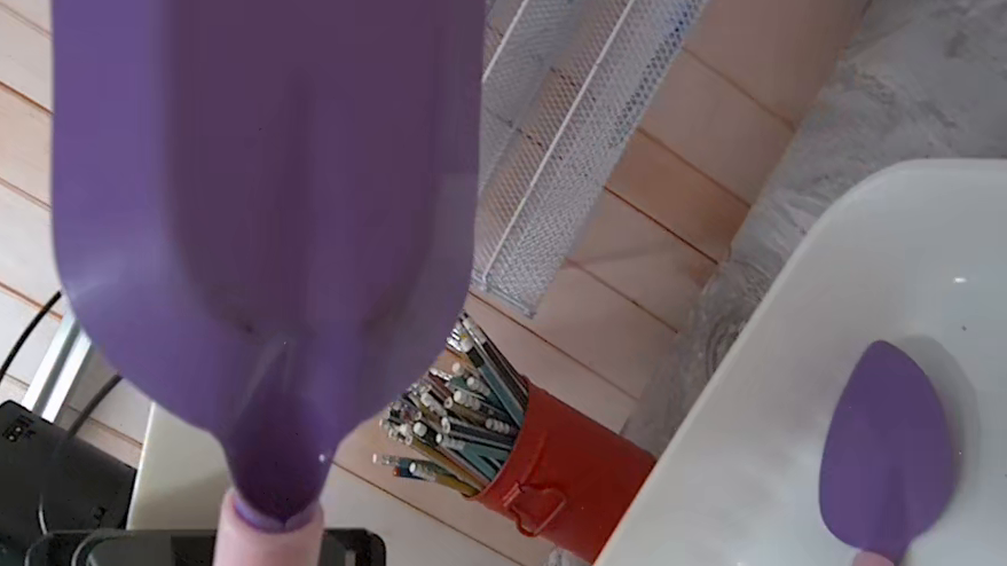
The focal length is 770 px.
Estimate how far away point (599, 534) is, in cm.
52.4
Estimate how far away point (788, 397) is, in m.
0.399
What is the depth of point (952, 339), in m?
0.370
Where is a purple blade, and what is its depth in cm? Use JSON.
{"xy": [889, 445], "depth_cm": 35.8}
